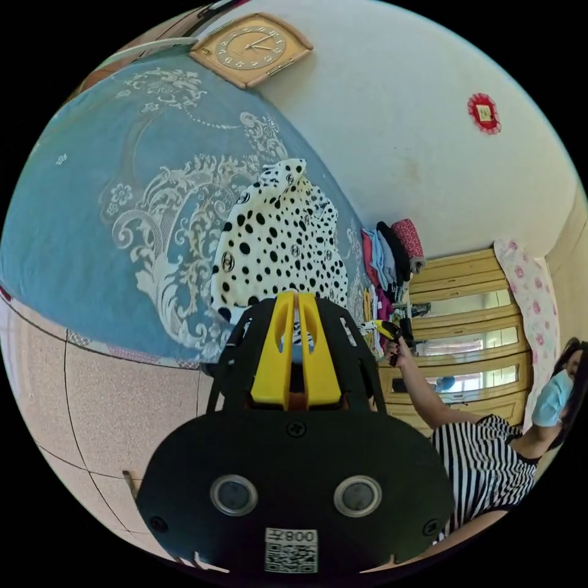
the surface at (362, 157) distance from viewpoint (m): 0.73
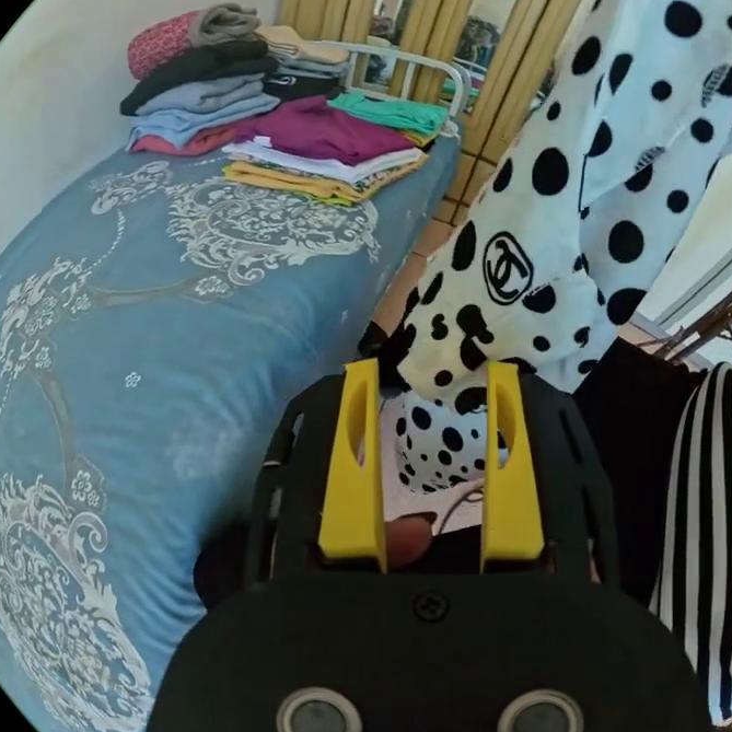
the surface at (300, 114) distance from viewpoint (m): 0.59
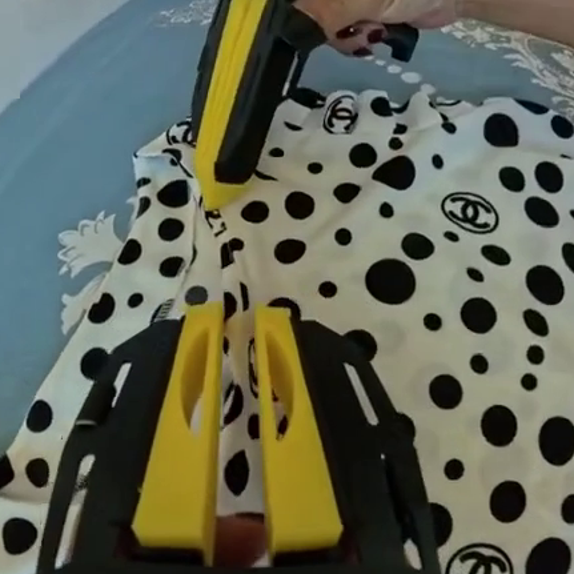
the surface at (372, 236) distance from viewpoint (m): 0.23
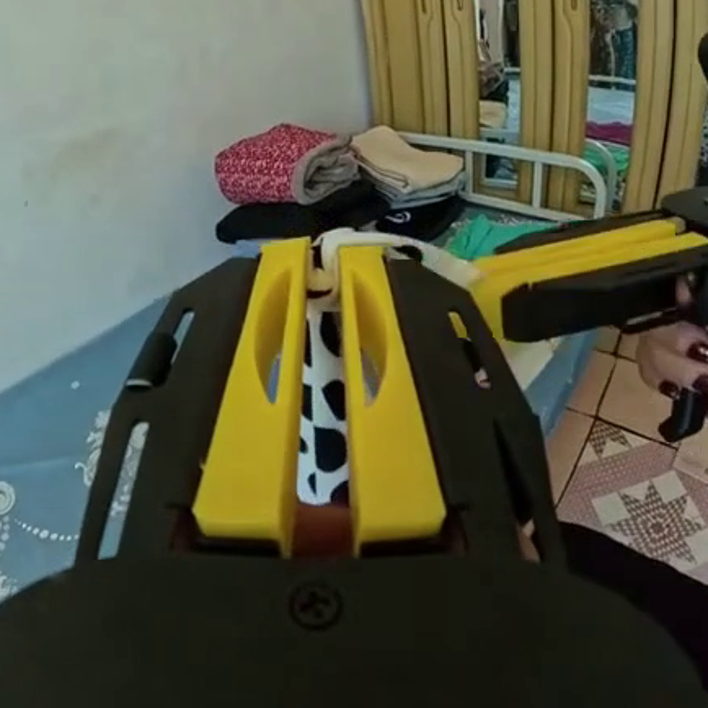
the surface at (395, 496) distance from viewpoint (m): 0.07
